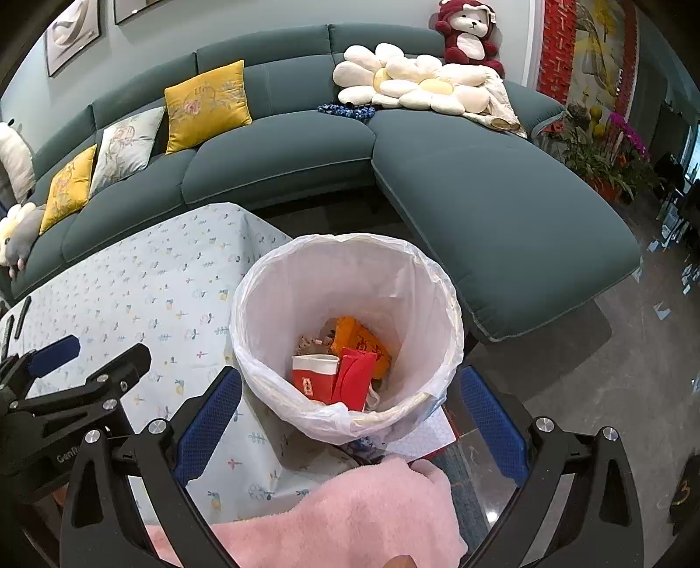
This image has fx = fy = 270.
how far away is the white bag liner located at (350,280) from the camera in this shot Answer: 0.412 meters
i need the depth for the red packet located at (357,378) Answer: 0.353 meters
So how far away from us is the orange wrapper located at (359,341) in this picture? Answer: 0.469 meters
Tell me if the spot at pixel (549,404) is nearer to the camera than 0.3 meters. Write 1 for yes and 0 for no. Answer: 0
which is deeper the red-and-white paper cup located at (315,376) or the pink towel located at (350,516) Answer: the red-and-white paper cup
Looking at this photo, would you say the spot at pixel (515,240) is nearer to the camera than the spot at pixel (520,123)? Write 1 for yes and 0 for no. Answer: 1
